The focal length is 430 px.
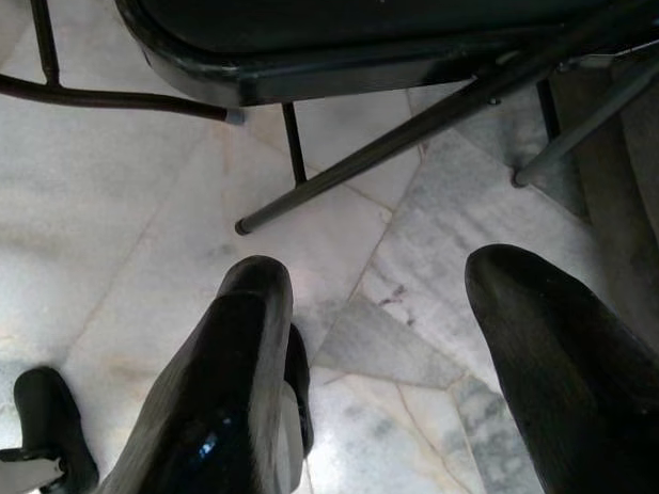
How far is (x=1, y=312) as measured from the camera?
0.616 metres

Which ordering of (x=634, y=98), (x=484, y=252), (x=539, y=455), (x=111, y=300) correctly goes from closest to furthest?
1. (x=539, y=455)
2. (x=484, y=252)
3. (x=634, y=98)
4. (x=111, y=300)

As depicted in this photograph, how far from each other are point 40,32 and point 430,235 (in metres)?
0.568

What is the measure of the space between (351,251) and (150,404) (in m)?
0.592

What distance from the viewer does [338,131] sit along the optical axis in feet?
2.131

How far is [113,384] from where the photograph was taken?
617 mm

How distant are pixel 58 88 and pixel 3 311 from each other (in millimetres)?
349

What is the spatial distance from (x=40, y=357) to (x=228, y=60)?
1.950ft

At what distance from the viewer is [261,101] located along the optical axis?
254 millimetres

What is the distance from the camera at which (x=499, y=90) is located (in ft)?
0.891

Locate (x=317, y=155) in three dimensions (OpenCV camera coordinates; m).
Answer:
(-0.018, -0.139, 0.645)

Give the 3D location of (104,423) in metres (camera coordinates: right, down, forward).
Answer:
(-0.326, 0.255, 0.613)

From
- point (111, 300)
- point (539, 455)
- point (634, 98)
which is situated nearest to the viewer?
point (539, 455)

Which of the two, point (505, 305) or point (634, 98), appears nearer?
point (505, 305)

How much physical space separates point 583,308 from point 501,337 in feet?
0.066

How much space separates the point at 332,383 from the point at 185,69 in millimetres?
509

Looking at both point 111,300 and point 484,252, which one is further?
point 111,300

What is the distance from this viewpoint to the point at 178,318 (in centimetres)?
62.8

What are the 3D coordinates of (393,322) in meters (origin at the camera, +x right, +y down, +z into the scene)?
(0.096, 0.114, 0.645)

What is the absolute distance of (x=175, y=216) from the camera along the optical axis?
25.05 inches

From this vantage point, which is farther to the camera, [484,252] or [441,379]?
[441,379]

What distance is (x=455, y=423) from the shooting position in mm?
635

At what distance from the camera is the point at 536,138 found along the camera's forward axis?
0.681m
